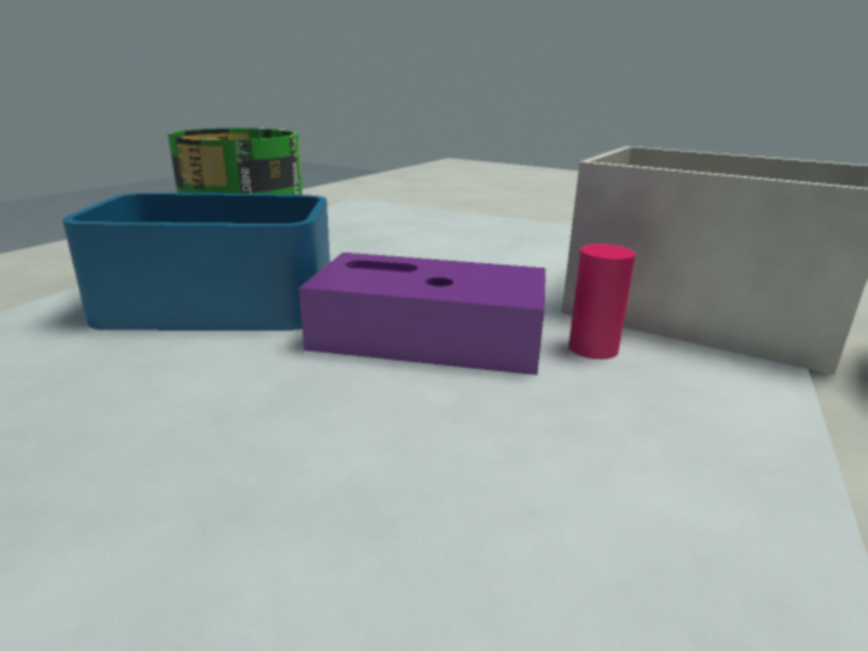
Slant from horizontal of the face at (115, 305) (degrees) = 90°
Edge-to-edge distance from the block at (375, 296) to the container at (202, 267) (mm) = 6 mm
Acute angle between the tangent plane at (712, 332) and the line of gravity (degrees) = 0°
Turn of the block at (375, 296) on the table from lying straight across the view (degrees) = 11°
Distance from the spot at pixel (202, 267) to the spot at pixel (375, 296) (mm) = 103 mm
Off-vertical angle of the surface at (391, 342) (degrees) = 0°
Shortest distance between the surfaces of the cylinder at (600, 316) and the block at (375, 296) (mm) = 16 mm
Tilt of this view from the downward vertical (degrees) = 66°
